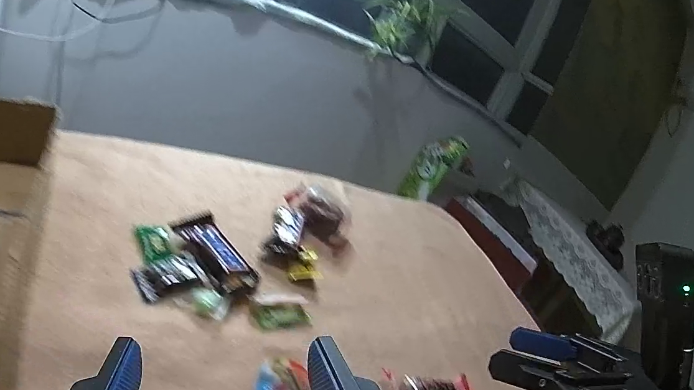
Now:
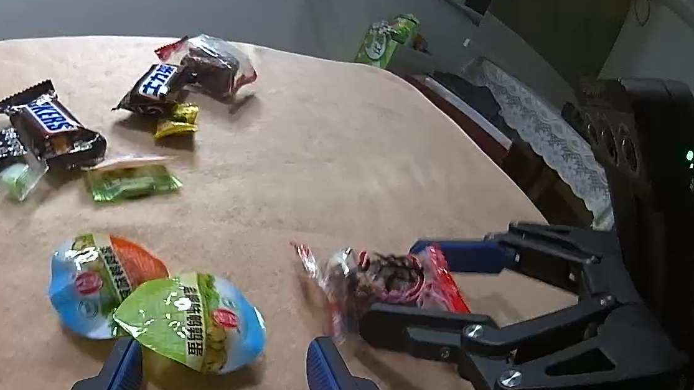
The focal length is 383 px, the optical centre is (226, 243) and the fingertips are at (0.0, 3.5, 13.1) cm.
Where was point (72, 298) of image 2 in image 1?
out of view
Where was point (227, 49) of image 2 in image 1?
[332, 198]
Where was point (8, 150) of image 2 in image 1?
[194, 273]
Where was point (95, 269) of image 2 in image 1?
[286, 381]
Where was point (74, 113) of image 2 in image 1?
[239, 252]
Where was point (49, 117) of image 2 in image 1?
[223, 253]
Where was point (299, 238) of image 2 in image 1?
[384, 364]
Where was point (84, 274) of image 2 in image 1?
[280, 384]
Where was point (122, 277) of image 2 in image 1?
[298, 386]
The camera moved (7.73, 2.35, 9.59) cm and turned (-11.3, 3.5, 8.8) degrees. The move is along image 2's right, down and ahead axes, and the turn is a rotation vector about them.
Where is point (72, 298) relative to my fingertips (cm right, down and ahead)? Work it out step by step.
In image 1: out of view, so can't triangulate
Depth by eye ~ 12.3 cm
Right of the camera ~ -5.3 cm
Down from the camera ~ 1.9 cm
From the fingertips = (right, down, depth) - fingertips = (-5.3, 1.9, 12.3) - (0.0, 3.5, 13.1) = (-5.3, -1.6, -0.8) cm
Is that point where the fingertips would close? no
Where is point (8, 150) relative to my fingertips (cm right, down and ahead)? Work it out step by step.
In image 1: (194, 273)
Lens distortion: too large to triangulate
Depth by eye ~ 17.5 cm
Right of the camera ~ -11.6 cm
Down from the camera ~ -4.9 cm
From the fingertips = (right, down, depth) - fingertips = (-11.6, -4.9, 17.5) - (0.0, 3.5, 13.1) = (-11.6, -8.4, 4.4) cm
Is that point where the fingertips would close? no
